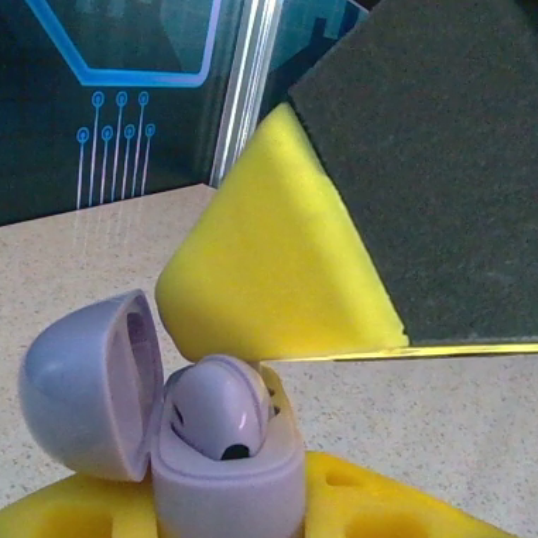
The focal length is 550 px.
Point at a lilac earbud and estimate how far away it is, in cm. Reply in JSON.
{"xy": [220, 398], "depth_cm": 6.9}
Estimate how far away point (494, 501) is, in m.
0.342
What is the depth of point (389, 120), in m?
0.066
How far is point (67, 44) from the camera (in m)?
0.546
